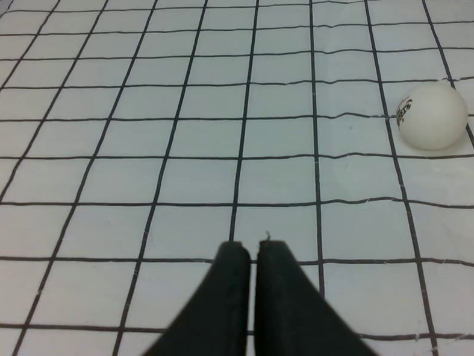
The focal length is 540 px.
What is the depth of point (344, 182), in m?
0.316
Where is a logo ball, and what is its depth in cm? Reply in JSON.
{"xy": [430, 116], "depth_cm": 31.3}
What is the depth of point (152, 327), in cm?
25.9
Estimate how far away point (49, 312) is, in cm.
26.9
